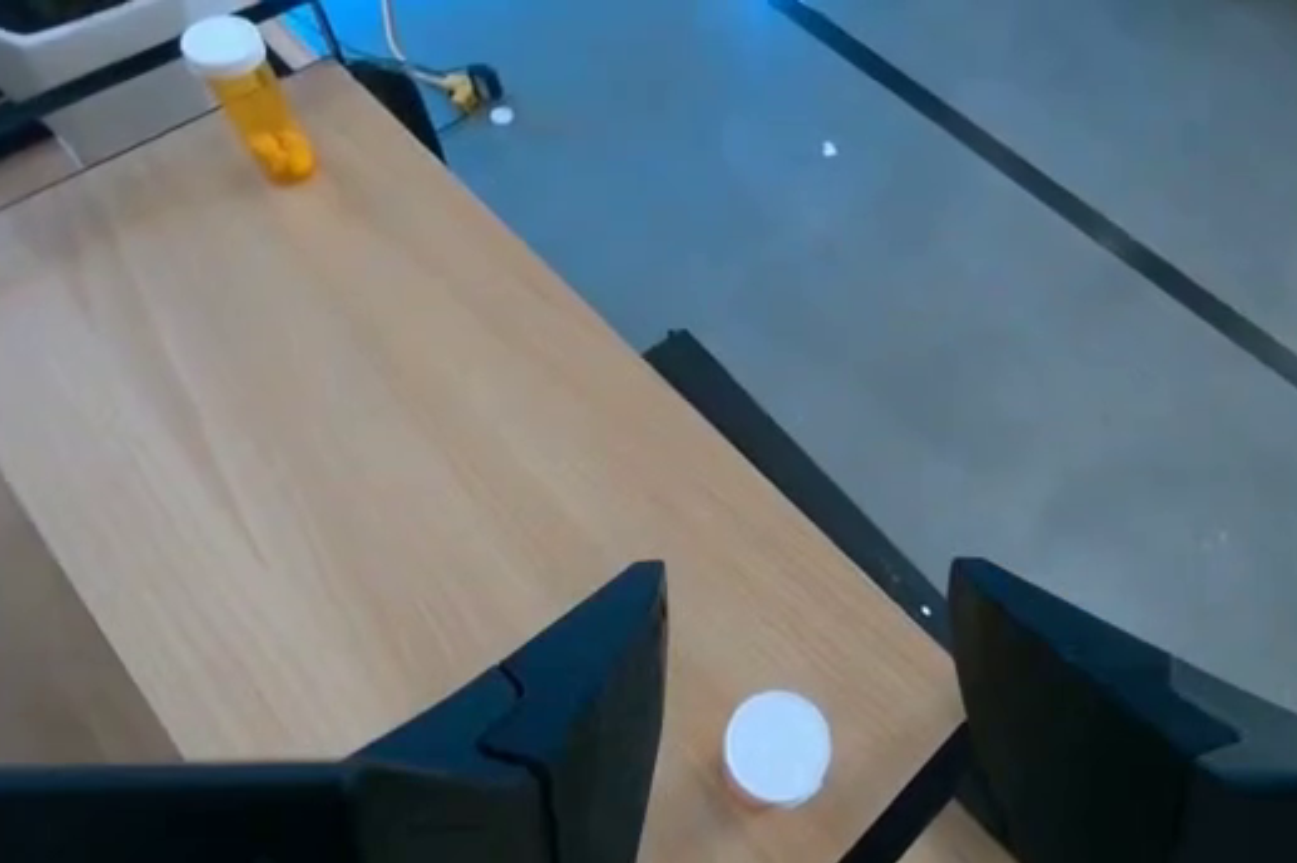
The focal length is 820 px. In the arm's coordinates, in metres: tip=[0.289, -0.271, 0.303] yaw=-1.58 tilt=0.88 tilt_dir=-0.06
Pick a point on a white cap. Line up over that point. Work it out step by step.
White cap: pixel (773, 741)
Spot straight below the gripper: (762, 734)
Gap right in the image ≈ 0.003 m
Gap up in the image ≈ -0.001 m
Image right, in the arm's axes = (cos(yaw), sin(yaw)) = (cos(-1.58), sin(-1.58)) = (-0.009, -1.000)
Image up, in the arm's axes = (-sin(yaw), cos(yaw)) = (1.000, -0.009)
Move = gap right · image right + gap up · image up = 0.003 · (-0.009, -1.000) + (-0.001) · (1.000, -0.009) = (-0.001, -0.003) m
Target = tip + move = (0.289, -0.271) + (-0.001, -0.003) = (0.288, -0.274) m
Length of the move = √((-0.001)² + (-0.003)²) = 0.003 m
Already lined up (within 0.02 m)? 0.003 < 0.02, so yes
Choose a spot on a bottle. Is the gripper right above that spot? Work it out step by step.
Bottle: pixel (222, 41)
Spot straight below the gripper: (762, 734)
Gap right in the image ≈ -0.197 m
Gap up in the image ≈ 0.234 m
Image right, in the arm's axes = (cos(yaw), sin(yaw)) = (cos(-1.58), sin(-1.58)) = (-0.009, -1.000)
Image up, in the arm's axes = (-sin(yaw), cos(yaw)) = (1.000, -0.009)
Move = gap right · image right + gap up · image up = -0.197 · (-0.009, -1.000) + 0.234 · (1.000, -0.009) = (0.236, 0.195) m
Target = tip + move = (0.289, -0.271) + (0.236, 0.195) = (0.525, -0.076) m
Length of the move = √(0.236² + 0.195²) = 0.306 m
Lined up (within 0.02 m)? 0.306 ≥ 0.02, so no
